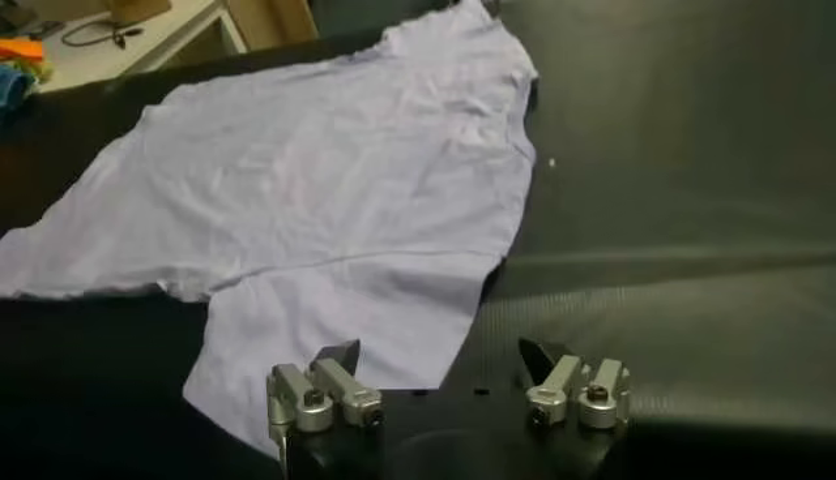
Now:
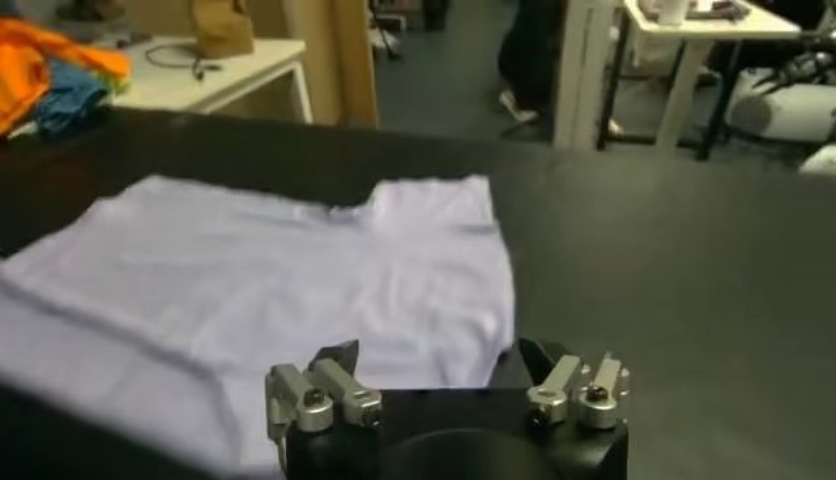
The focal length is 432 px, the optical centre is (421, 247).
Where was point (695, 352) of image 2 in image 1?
[662, 116]
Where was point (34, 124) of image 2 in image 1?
out of view
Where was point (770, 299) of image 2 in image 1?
[726, 69]
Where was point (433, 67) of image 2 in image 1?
out of view
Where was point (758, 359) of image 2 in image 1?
[716, 110]
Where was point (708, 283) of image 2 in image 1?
[671, 69]
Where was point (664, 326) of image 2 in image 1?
[633, 104]
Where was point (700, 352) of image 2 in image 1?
[666, 115]
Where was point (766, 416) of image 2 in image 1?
[722, 145]
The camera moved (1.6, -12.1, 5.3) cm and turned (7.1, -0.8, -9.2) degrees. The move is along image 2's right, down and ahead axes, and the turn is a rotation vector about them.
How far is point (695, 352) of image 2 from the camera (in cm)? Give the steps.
Match in image 1: (662, 116)
Lens distortion: small
Corrected for the turn = (662, 116) rotated by (-7.1, 0.8, 9.2) degrees = (677, 211)
Parallax in y = 211 − 352 = -141 px
Pixels from centre = 211 − 247 = -36 px
Depth = (focal length × move down − pixels from centre × move ahead) / parallax = (432 × (-12.1) − (-36) × 5.3) / (-141) = (-5227.2 − (-190.8)) / (-141) = -5036.4 / (-141) = 35.7 cm
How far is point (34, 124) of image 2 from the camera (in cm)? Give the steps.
Match in image 1: out of view, so can't triangulate
Depth ≈ 82.4 cm
